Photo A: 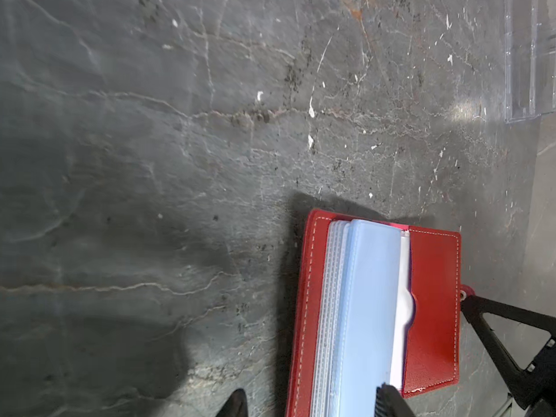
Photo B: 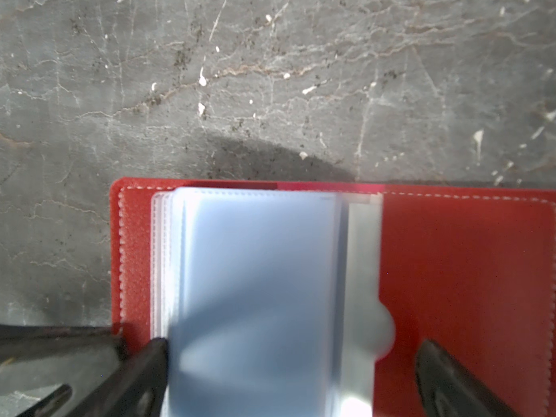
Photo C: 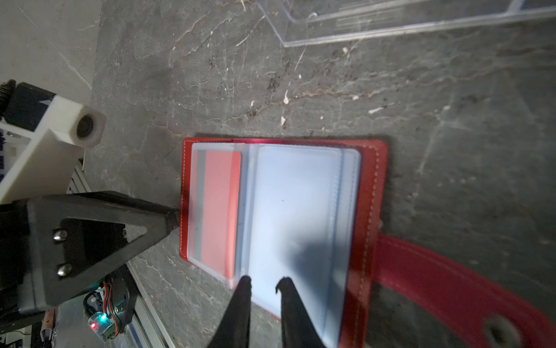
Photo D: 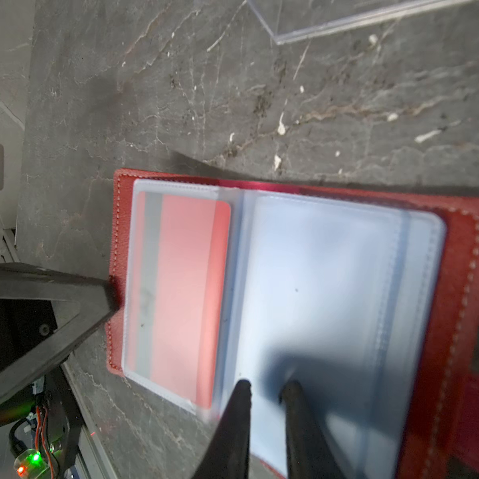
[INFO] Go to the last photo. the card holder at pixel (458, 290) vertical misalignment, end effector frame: 2 in up
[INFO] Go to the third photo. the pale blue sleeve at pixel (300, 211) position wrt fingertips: 1 in to the right, 1 in up, 1 in forward
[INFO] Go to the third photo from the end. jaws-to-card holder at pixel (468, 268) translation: 2 in to the right, 1 in up, 0 in forward
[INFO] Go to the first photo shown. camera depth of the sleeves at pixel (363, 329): 5 in
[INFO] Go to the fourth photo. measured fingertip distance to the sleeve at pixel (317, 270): 2 in
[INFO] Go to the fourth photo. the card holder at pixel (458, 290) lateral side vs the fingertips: right
